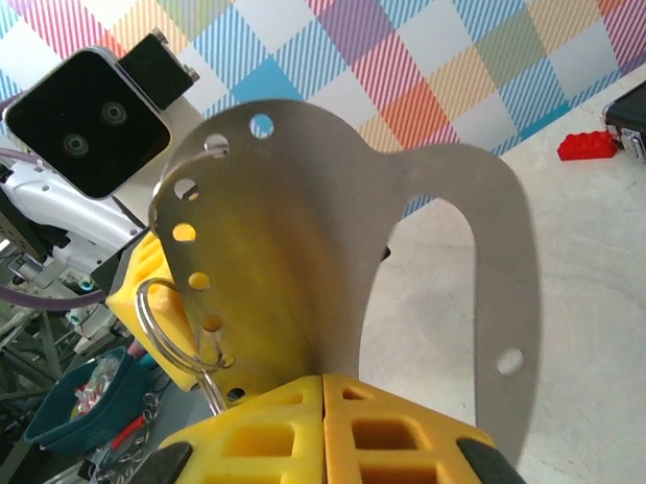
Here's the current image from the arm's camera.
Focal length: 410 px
**If I drew a straight line from point <603, 57> to point <10, 92>, how long would it be (centimeters)? Answer in JSON.**
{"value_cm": 95.4}

**Checking: how far is point <10, 92> from my camera right now (centimeters)? Answer in JSON.**
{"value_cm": 64.7}

**Point <194, 113> vs point <226, 412>: is the first one nearer the camera? Answer in JSON.**
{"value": false}

**Compared with point <471, 78>, is point <54, 102> farther from the camera? Answer in JSON.**
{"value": false}

**Please report how much more distance separates the camera from point <603, 57> than from point <187, 208>. In centimeters, please. Answer in JSON.**
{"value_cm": 58.7}

